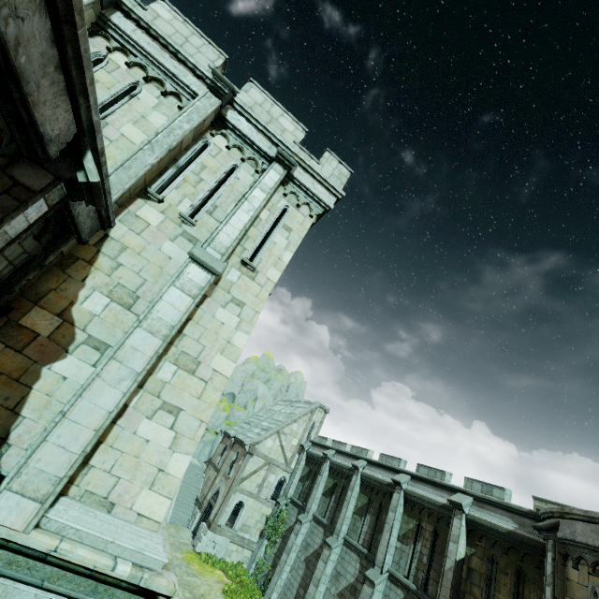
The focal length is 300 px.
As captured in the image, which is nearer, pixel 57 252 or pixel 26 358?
pixel 26 358

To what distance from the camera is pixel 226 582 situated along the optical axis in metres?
18.5

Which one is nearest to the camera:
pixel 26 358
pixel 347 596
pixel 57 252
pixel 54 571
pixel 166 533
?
pixel 54 571

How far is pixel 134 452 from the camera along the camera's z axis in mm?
5824

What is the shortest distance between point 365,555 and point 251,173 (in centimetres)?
1952

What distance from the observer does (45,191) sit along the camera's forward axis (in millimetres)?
3941

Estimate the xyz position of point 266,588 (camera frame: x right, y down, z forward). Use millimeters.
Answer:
(-2205, 19161, 19875)

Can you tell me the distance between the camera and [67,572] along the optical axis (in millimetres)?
4664

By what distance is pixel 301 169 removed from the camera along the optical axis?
9.74 m

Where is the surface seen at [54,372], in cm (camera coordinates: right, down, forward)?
(-458, 138, 561)

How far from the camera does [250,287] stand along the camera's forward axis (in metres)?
8.15

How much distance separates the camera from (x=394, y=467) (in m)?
17.7

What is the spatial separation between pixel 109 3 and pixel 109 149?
13.8ft

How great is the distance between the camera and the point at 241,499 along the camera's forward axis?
76.1 feet

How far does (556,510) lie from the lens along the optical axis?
9531 mm

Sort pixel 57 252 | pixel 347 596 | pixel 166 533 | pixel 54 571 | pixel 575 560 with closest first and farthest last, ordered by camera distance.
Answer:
1. pixel 54 571
2. pixel 57 252
3. pixel 166 533
4. pixel 575 560
5. pixel 347 596

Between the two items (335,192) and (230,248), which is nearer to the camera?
(230,248)

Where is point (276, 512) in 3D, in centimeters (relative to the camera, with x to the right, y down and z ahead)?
(-179, 1664, 2341)

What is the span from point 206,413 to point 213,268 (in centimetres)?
331

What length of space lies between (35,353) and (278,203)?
22.7 feet

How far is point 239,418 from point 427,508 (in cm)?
2845

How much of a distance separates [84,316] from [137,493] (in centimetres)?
359
